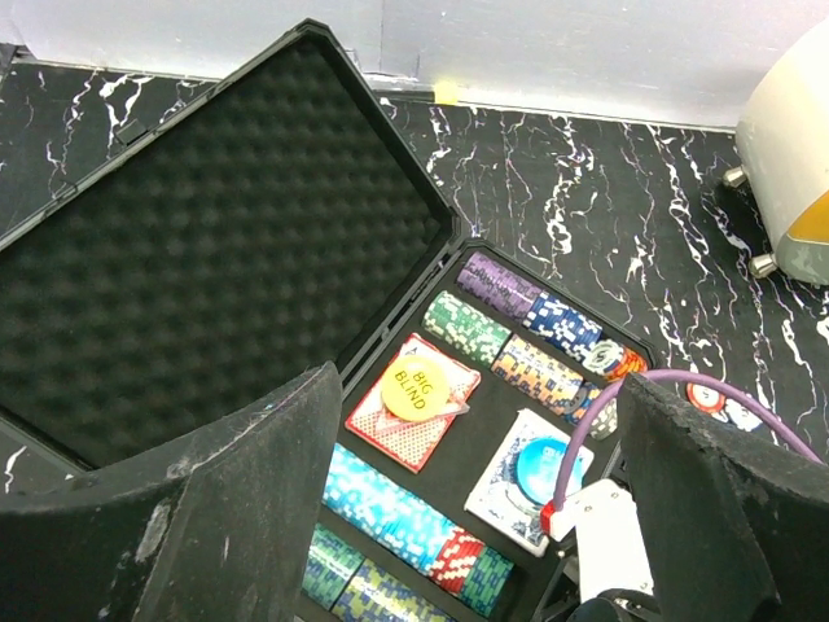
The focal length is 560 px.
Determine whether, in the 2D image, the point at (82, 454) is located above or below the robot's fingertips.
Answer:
Below
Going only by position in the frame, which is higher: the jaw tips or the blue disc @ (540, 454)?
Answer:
The jaw tips
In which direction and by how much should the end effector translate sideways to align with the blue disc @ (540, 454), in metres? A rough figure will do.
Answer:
Right by 0.04 m
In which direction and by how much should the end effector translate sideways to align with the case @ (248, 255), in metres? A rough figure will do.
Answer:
Left by 0.17 m
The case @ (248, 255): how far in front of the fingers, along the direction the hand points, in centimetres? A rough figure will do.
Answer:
~21 cm
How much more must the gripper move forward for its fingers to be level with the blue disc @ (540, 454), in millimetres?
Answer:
~103 mm
